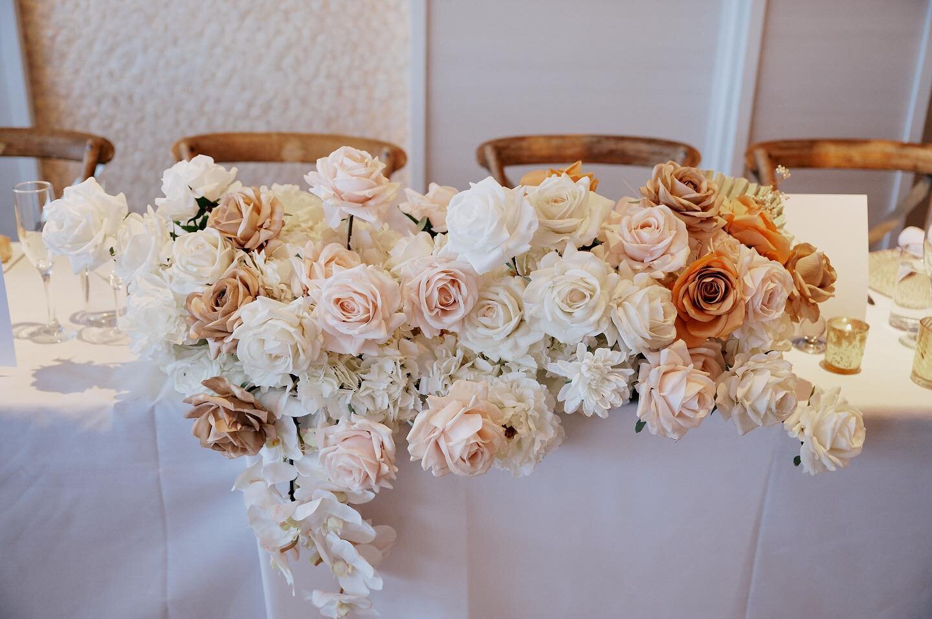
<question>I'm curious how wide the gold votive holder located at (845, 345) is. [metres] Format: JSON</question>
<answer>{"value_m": 0.05}</answer>
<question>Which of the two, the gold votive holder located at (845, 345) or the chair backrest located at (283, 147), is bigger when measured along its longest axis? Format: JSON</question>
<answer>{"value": "chair backrest"}</answer>
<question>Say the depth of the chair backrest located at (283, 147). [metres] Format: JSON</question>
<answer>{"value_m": 2.40}</answer>
